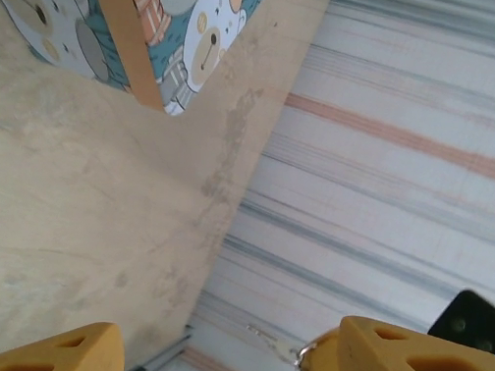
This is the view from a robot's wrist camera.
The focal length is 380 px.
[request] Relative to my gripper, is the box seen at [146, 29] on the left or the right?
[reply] Left.
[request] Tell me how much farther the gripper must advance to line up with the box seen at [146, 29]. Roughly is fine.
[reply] About 6 cm.
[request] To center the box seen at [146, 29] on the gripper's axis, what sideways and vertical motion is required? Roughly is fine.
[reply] Left 2 cm, up 7 cm.
